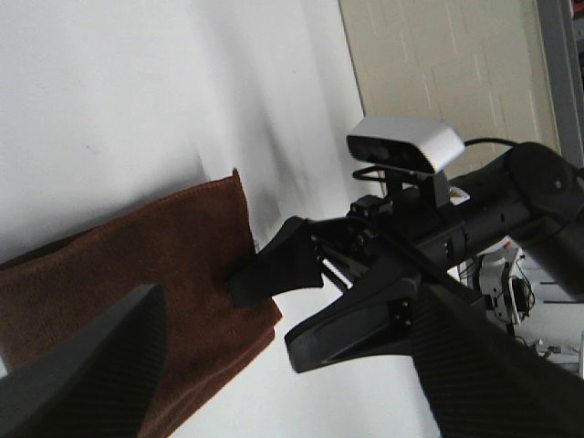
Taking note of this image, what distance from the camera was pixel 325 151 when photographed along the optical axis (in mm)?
474

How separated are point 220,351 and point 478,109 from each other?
363mm

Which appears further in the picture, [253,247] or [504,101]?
[504,101]

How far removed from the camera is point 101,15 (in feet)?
0.916

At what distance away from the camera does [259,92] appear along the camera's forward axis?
396 mm

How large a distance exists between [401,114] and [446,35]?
9.6 cm

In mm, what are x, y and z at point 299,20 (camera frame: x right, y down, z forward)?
(10, -184, 466)

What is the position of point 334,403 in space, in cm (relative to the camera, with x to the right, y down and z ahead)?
(4.1, 19.3, 42.7)

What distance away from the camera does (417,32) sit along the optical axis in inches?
19.61

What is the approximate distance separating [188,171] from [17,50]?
0.122 meters

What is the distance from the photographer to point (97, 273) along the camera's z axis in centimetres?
24.6

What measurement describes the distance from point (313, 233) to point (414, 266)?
0.283 ft

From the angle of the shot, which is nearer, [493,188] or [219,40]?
[493,188]

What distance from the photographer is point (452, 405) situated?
0.099 meters

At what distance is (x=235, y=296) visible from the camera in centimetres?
29.8

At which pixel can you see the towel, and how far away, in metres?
[138,273], 0.264 metres

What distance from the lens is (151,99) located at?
11.86 inches

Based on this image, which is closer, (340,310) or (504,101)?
(340,310)
